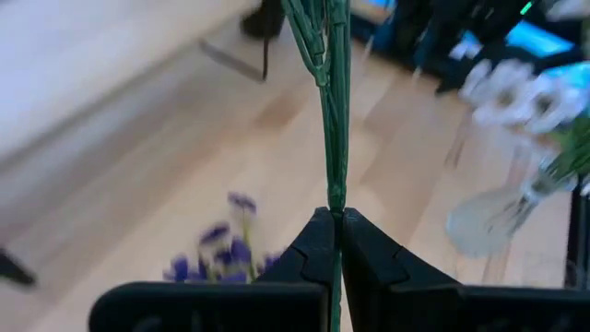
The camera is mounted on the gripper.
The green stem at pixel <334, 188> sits 4.0in from the camera.
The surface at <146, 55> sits 12.0in from the camera.
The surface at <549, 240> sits 16.5in from the camera.
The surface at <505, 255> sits 15.6in from the camera.
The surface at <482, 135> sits 20.5in from the camera.
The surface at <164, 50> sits 12.3in from the camera.
